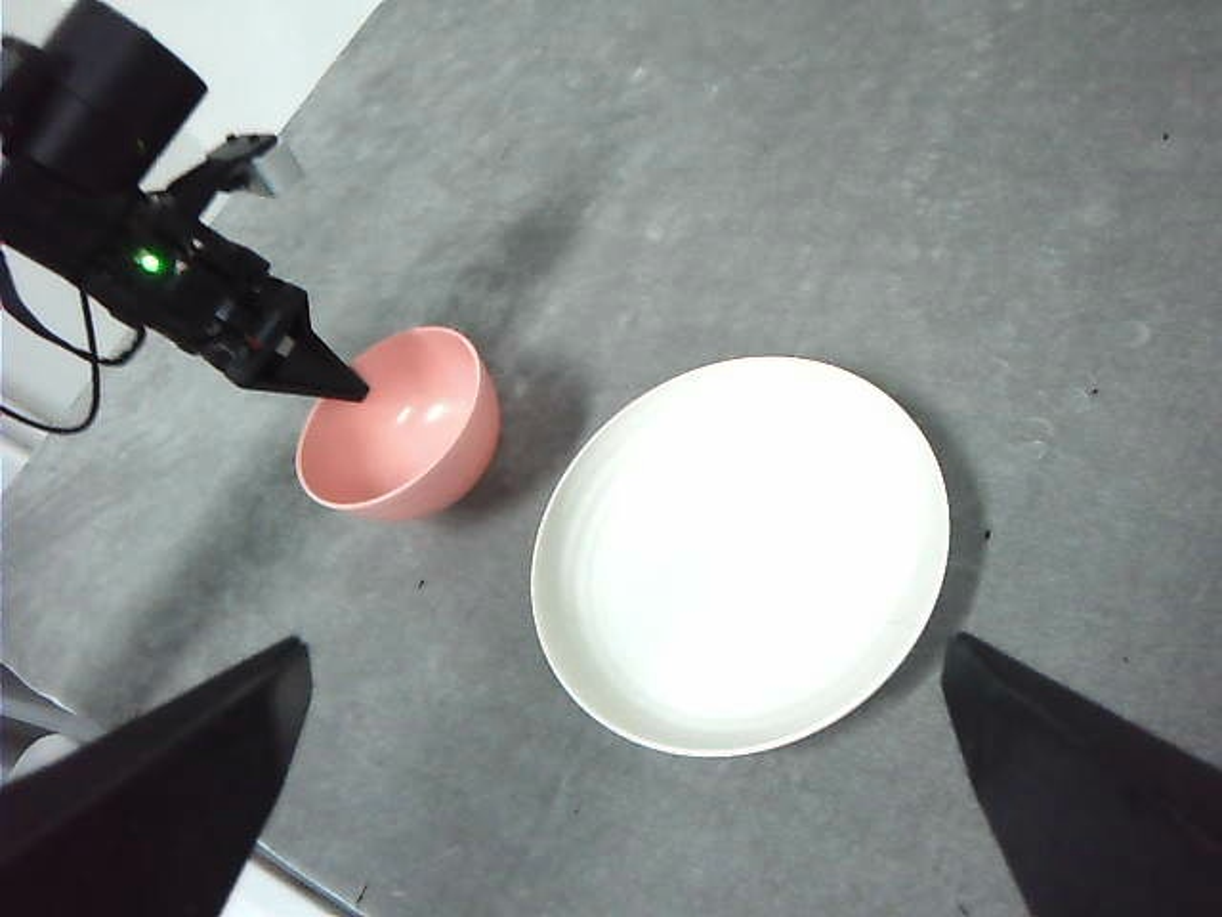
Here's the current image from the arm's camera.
The width across the plate works out to 19.8 cm.
The 3D distance between the bowl at pixel (x=401, y=430) and the plate at pixel (x=739, y=549) comes to 24.2 cm.
Judging by eye, the bowl is 54.2 cm from the camera.
